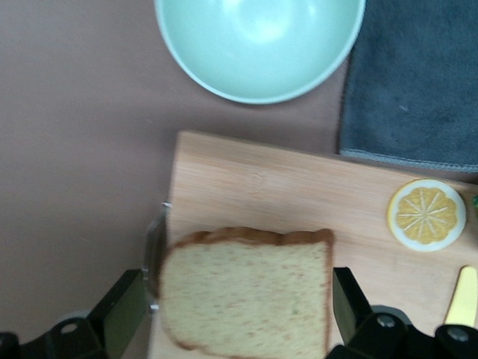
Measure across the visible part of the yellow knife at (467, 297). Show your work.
Real size ≈ 1.9 cm
Edges: (454, 293), (477, 300)
Apparent size = √((477 - 454)² + (300 - 293)²) = 24 px
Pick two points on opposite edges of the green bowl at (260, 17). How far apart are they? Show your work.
Real size ≈ 13.0 cm
Edges: (158, 23), (360, 23)
Apparent size = 360 - 158 = 202 px
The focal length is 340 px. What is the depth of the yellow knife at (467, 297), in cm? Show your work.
Distance from the camera = focal length × real size / apparent size = 340 × 1.9 / 24 = 26.9 cm
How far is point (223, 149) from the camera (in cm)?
27.3
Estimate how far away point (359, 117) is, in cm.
26.1
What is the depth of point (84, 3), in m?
0.28
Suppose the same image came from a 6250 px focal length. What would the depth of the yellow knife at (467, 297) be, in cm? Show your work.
Distance from the camera = focal length × real size / apparent size = 6250 × 1.9 / 24 = 494.8 cm
